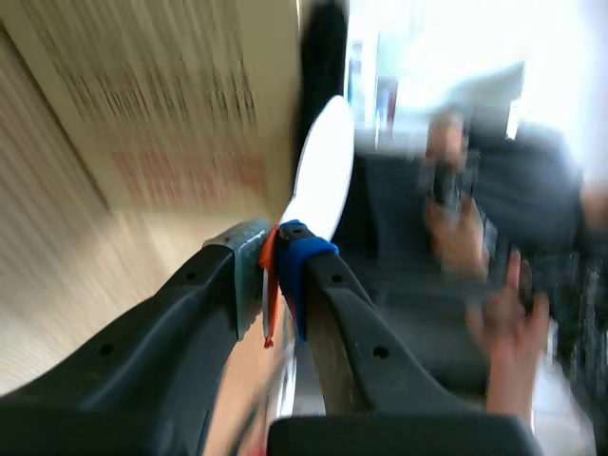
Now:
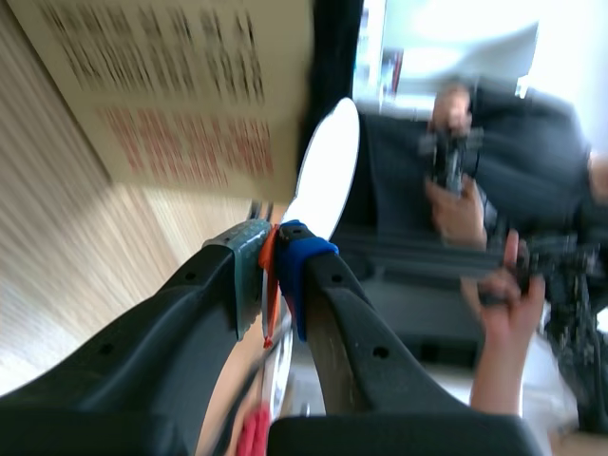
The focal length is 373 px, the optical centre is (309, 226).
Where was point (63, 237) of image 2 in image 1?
[59, 262]
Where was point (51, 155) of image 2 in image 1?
[50, 181]
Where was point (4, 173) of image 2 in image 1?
[3, 198]
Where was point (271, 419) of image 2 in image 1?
hidden
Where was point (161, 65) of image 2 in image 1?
[156, 90]
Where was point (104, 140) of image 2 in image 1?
[103, 166]
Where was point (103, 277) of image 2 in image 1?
[100, 304]
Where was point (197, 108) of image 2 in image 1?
[191, 131]
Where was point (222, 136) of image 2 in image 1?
[217, 157]
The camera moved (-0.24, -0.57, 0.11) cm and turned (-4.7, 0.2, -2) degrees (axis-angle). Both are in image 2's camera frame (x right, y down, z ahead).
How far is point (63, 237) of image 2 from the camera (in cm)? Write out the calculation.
In image 1: (59, 262)
Lens distortion: small
With the camera's turn undone = (59, 262) rotated by (4.7, -0.2, 2) degrees = (57, 223)
Parallax in y = 223 - 237 = -14 px
Pixels from centre = 223 - 226 = -3 px
Depth = (focal length * move down - pixels from centre * move ahead) / parallax = (373 * (-0.57) - (-3) * 0.11) / (-14) = (-212.61 - (-0.33)) / (-14) = -212.28 / (-14) = 15.2 cm
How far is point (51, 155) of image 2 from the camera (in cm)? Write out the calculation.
In image 1: (50, 181)
Lens distortion: small
With the camera's turn undone = (50, 181) rotated by (4.7, -0.2, 2) degrees = (47, 140)
Parallax in y = 140 - 155 = -15 px
Pixels from centre = 140 - 226 = -86 px
Depth = (focal length * move down - pixels from centre * move ahead) / parallax = (373 * (-0.57) - (-86) * 0.11) / (-15) = (-212.61 - (-9.46)) / (-15) = -203.15 / (-15) = 13.5 cm
